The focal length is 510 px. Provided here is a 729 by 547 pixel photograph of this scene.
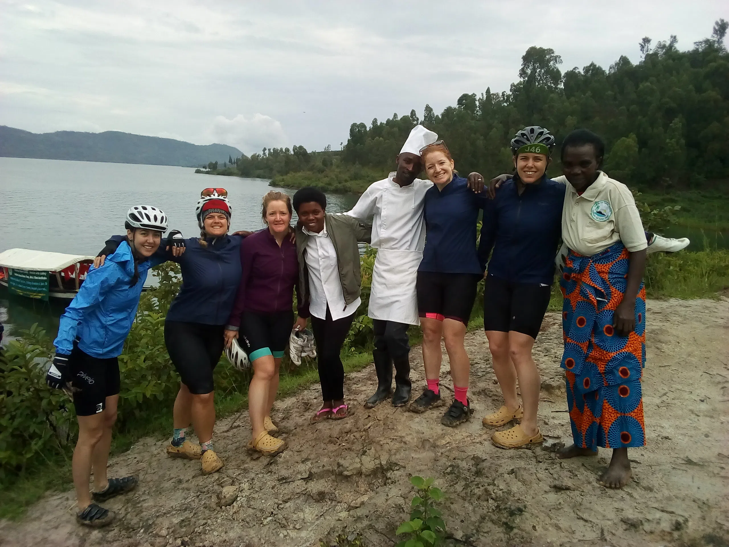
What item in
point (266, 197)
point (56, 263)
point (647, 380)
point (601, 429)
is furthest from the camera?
point (56, 263)

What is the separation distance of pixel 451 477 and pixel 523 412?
717 mm

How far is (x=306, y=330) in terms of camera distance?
4.19 meters

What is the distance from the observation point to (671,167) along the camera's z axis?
46438mm

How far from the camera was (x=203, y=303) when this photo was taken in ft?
11.6

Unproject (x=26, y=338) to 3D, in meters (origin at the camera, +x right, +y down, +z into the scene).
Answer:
(-2.93, 0.56, 4.45)

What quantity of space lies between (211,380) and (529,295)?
88.6 inches

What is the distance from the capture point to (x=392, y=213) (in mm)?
4098

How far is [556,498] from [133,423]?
380 cm

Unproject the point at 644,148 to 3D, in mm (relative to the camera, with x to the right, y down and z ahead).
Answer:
(26095, -11596, 47750)

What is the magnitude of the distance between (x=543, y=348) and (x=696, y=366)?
4.89 feet

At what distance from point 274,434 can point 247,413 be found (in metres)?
0.74

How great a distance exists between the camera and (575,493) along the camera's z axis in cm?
306

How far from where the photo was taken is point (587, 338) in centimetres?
315

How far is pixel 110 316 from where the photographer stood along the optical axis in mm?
3154

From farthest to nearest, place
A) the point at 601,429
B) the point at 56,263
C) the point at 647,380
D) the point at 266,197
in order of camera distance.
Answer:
1. the point at 56,263
2. the point at 647,380
3. the point at 266,197
4. the point at 601,429

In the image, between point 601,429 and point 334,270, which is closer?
point 601,429

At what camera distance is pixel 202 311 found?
11.6 feet

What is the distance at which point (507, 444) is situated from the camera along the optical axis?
3604 mm

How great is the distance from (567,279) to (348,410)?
85.6 inches

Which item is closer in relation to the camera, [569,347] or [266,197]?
[569,347]

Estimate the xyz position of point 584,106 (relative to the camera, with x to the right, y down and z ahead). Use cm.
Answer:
(2596, -1962, 6047)

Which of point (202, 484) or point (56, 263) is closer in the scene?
point (202, 484)
